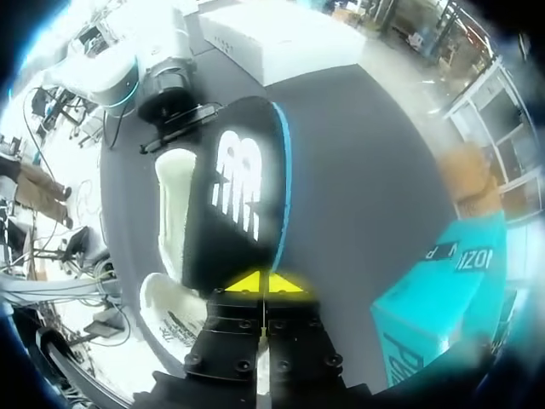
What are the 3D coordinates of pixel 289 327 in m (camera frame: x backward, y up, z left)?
(-0.067, -0.054, -0.010)

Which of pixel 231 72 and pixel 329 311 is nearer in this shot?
pixel 329 311

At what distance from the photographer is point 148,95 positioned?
0.136 metres

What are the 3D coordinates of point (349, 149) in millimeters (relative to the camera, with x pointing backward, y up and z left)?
(-267, 95, -137)

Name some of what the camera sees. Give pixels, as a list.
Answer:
- insole [238, 195]

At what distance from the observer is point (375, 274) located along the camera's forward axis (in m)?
0.227

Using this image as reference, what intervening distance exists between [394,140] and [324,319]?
1.131 ft

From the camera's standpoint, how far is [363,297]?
0.220m

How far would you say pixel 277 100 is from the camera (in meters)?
0.288

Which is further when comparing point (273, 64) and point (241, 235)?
point (273, 64)

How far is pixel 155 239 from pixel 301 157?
0.860 ft

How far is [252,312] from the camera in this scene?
7.3cm

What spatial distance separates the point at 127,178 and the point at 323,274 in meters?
0.378

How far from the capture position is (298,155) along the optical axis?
10.44 inches

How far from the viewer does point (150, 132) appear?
0.933ft

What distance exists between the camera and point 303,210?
0.249 meters

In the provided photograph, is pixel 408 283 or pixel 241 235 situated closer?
pixel 241 235

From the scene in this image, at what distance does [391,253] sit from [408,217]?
0.074m
